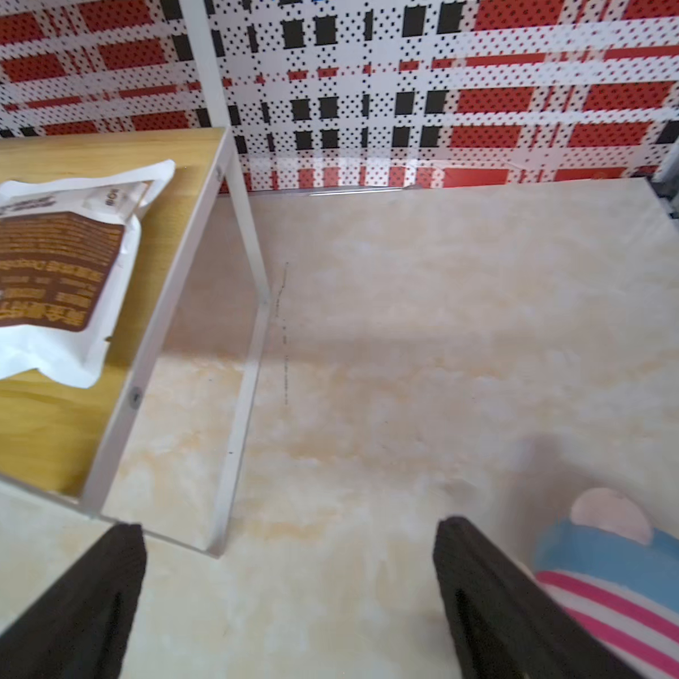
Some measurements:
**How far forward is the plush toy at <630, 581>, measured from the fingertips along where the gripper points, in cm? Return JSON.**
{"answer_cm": 4.3}

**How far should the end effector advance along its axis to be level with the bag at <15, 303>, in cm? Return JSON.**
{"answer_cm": 6.3}

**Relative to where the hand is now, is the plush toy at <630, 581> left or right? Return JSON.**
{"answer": "right"}

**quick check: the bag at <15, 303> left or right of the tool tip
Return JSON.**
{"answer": "left"}

